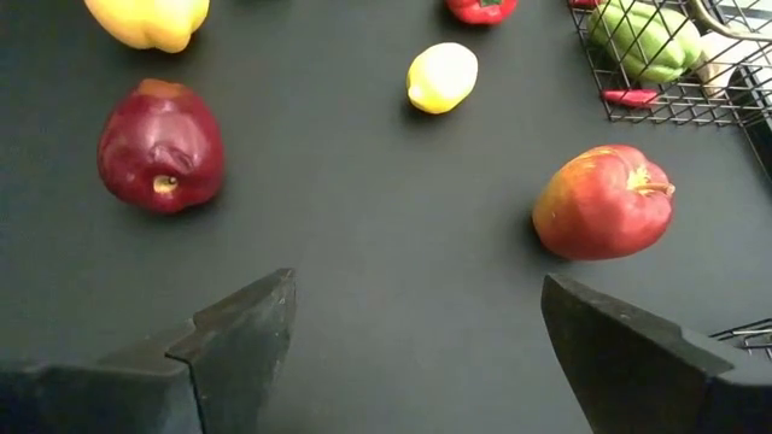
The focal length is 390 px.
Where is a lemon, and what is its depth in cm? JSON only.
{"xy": [443, 68], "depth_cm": 30.2}
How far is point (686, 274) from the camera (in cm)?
32.4
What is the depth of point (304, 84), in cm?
32.8
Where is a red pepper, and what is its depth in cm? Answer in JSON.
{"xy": [639, 98], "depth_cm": 37.7}
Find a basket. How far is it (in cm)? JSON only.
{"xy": [717, 94], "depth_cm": 40.9}
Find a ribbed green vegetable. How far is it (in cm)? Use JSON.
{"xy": [677, 58], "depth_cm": 35.3}
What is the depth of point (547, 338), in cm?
28.2
